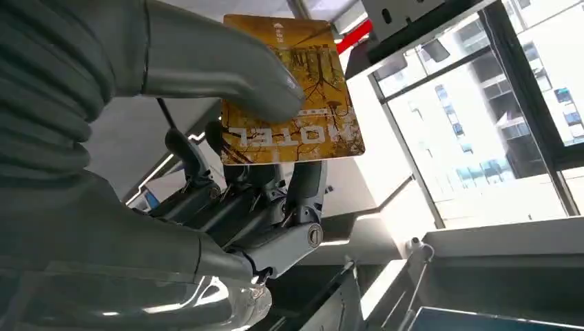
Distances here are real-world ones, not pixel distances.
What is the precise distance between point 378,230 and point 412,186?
2.441 ft

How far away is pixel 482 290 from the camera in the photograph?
269.2cm

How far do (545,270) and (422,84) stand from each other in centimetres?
204.6

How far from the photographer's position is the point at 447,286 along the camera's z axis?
2957 millimetres

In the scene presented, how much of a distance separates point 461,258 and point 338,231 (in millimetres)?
1287

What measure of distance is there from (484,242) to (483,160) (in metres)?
0.890

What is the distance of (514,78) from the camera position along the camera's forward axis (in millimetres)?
2646

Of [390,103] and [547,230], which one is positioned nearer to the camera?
[547,230]

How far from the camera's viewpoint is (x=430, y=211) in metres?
3.562

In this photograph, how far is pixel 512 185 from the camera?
309.3 cm

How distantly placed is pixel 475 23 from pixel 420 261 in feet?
7.957

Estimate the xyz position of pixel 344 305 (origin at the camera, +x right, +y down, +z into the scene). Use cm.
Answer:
(27.5, 72.9, 156.6)

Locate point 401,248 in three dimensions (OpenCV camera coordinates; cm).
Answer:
(113.0, 83.5, 306.9)

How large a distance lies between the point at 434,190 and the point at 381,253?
1.077 metres

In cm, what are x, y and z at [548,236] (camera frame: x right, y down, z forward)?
(213.3, 57.6, 245.6)

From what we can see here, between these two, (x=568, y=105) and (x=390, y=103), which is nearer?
(x=568, y=105)

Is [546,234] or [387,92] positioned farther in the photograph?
[387,92]

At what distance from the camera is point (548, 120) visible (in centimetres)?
263.5

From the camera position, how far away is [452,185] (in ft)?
11.339

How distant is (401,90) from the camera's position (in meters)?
3.414

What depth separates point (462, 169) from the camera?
3328mm
